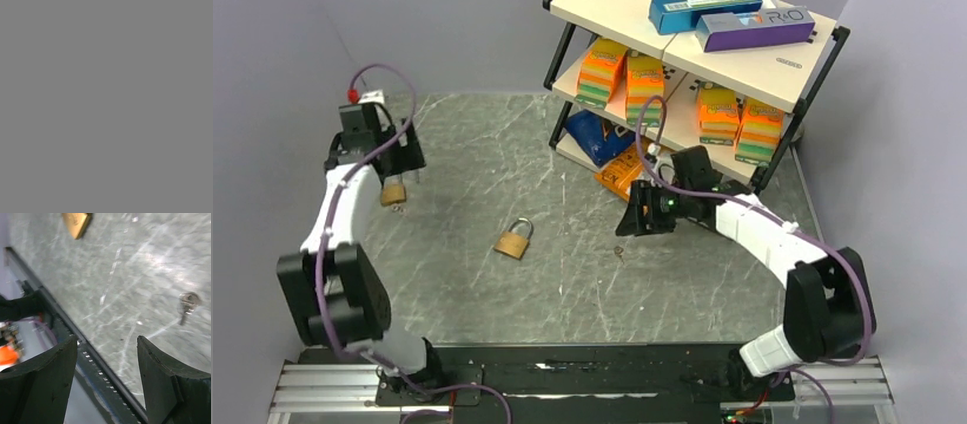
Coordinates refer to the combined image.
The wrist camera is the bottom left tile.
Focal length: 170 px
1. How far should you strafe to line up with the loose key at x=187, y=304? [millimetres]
right by 92
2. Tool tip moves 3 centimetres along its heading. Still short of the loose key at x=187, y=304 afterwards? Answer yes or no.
Yes.
